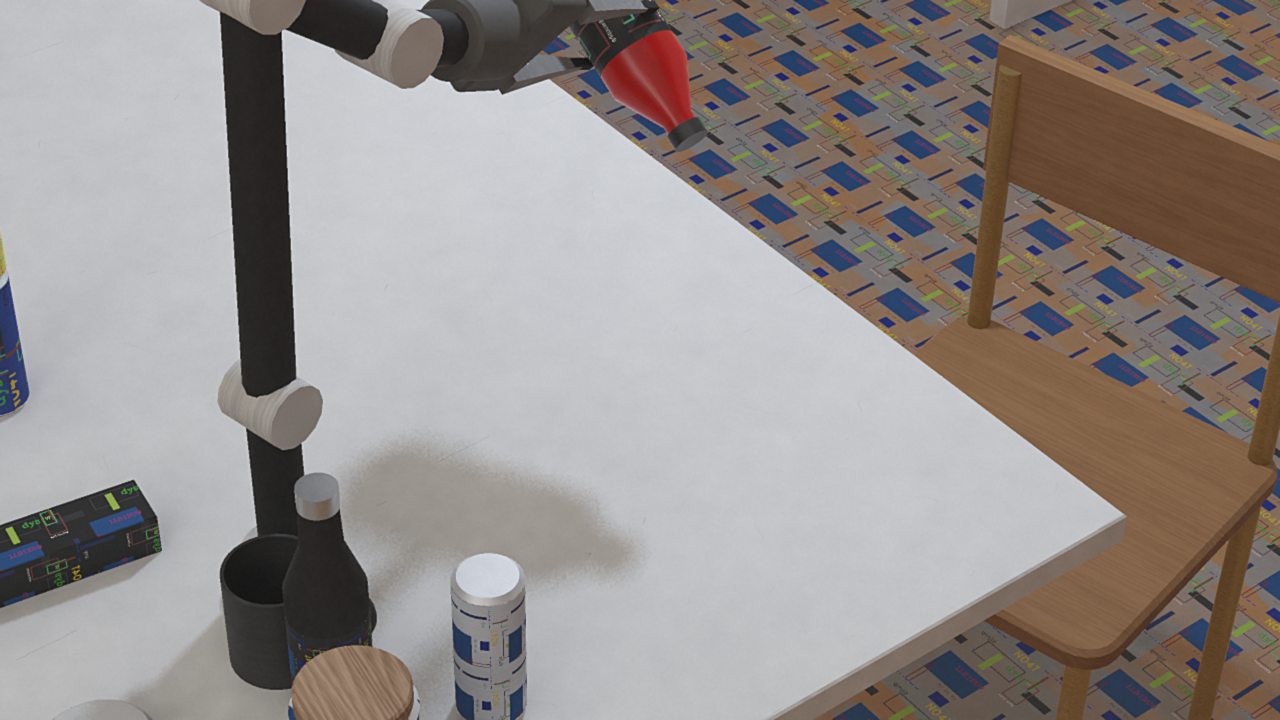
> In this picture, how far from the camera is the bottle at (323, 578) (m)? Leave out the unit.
1.72
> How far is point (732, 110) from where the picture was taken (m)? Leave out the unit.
4.19
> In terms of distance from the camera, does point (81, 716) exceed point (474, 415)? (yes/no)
No.
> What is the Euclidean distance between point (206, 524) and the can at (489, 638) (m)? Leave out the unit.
0.34
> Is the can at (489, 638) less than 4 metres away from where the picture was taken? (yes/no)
Yes.
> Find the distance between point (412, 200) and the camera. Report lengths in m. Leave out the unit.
2.35
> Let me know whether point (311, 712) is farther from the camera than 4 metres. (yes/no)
No.
